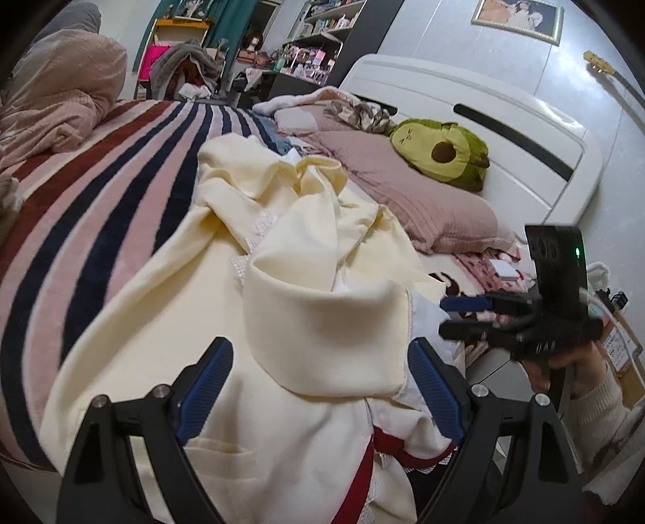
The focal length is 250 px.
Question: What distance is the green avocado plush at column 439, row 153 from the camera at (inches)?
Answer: 25.5 in.

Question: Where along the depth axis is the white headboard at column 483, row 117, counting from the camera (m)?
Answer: 0.631 m.

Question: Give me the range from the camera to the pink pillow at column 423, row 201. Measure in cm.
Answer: 43.5 cm.

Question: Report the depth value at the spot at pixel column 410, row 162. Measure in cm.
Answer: 71.8 cm.

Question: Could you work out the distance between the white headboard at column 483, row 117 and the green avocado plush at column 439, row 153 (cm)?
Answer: 30.8 cm.

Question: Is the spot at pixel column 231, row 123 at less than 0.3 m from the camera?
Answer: No.

